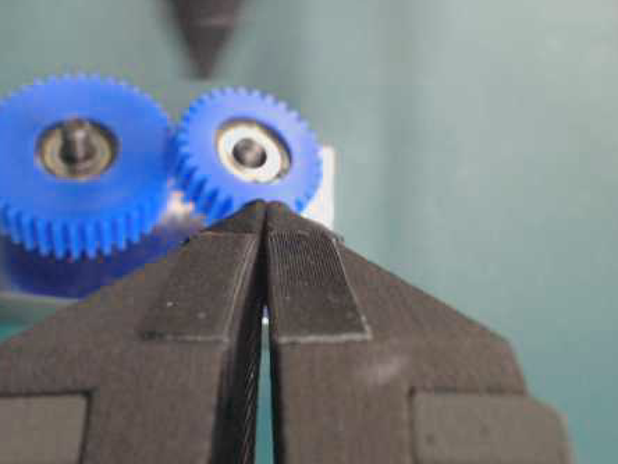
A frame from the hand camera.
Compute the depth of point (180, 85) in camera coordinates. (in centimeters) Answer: 47.0 cm
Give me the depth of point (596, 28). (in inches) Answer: 21.4 in
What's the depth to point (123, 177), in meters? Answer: 0.360 m
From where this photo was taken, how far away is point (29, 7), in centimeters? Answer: 48.7 cm
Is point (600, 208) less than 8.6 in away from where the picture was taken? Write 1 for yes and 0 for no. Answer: 0
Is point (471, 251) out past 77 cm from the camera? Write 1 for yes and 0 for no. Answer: 0
